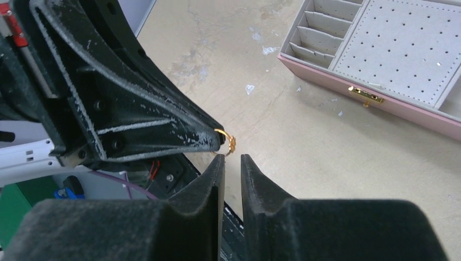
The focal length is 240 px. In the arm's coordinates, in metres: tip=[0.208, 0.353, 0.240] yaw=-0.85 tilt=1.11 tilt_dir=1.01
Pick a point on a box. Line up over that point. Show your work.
Box: at (375, 49)
Spot straight below the gripper: (312, 162)
Offset right in the picture ≈ 0.089 m
Offset up in the picture ≈ 0.118 m
Picture right, in the arm's axes = (cos(yaw), sin(yaw)) = (cos(-0.85), sin(-0.85)) = (0.660, -0.751)
Picture up, in the arm's axes = (-sin(yaw), cos(yaw)) = (0.751, 0.660)
Move = offset right · picture right + offset up · picture up = 0.089 · (0.660, -0.751) + 0.118 · (0.751, 0.660) = (0.147, 0.011) m
Target = tip + move = (0.208, 0.353) + (0.147, 0.011) = (0.355, 0.364) m
Distance to move = √(0.147² + 0.011²) = 0.147 m
Lined up already (within 0.02 m)? 0.147 ≥ 0.02, so no
